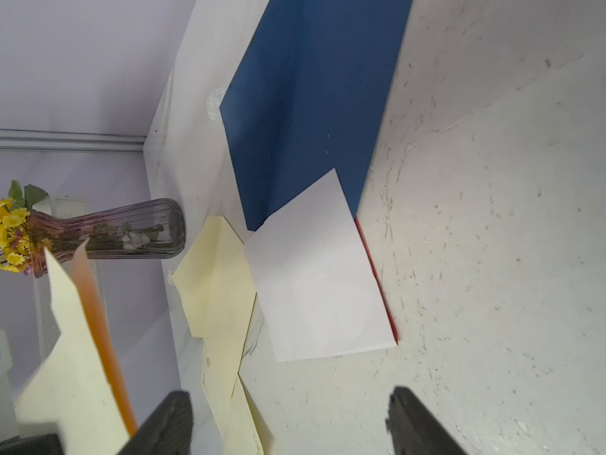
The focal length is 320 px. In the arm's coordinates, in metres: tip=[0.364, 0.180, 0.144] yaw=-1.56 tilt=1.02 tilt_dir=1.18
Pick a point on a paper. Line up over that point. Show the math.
Paper: at (318, 291)
Going straight down, the gripper lands at: (498, 310)
Offset right in the picture ≈ -0.136 m
Offset up in the picture ≈ -0.028 m (measured parallel to the ground, though from here the point appears above the landing spot)
Picture right, in the arm's axes = (cos(yaw), sin(yaw)) = (cos(-1.56), sin(-1.56)) = (0.011, -1.000)
Picture up, in the arm's axes = (-sin(yaw), cos(yaw)) = (1.000, 0.011)
Move = offset right × picture right + offset up × picture up = -0.136 × (0.011, -1.000) + (-0.028) × (1.000, 0.011) = (-0.029, 0.136) m
Target = tip + move = (0.364, 0.180) + (-0.029, 0.136) = (0.335, 0.316) m
Length of the move = √((-0.029)² + 0.136²) = 0.139 m
Lined up to begin with (within 0.02 m)? 0.139 ≥ 0.02, so no
